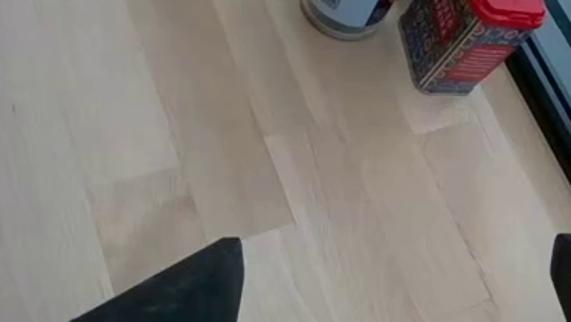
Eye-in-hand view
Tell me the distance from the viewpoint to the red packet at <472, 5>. 26.2 cm
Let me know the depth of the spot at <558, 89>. 32.9 cm
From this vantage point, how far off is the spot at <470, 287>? 27.6 cm
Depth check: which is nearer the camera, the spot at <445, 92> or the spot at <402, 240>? The spot at <402, 240>
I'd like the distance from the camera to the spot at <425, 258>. 27.8 cm
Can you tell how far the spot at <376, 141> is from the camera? 30.3 cm
